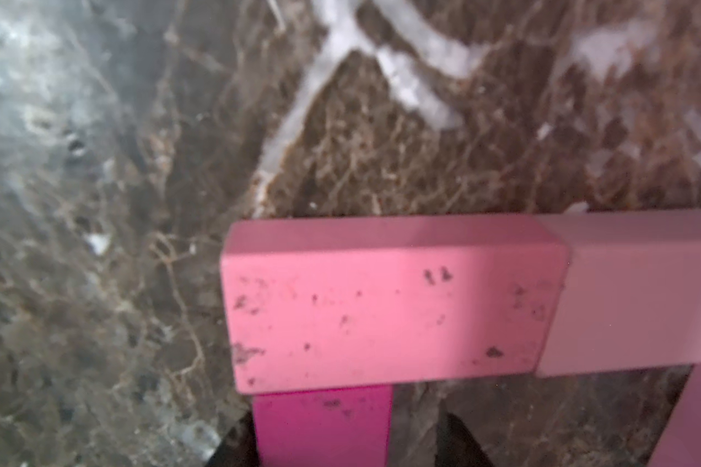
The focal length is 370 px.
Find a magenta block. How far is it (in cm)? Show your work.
Pixel: (322, 459)
Opposite edges: (260, 463), (386, 463)
Size in pixels = 386 - 260 = 126 px
Physical size ~ 2.8 cm
Depth = focal length * physical size / size in pixels = 370 * 2.8 / 126 = 8.2 cm
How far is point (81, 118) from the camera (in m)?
0.062
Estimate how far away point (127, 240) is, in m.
0.072
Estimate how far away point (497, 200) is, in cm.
7.7
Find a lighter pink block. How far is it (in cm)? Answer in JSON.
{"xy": [689, 294], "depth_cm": 7.4}
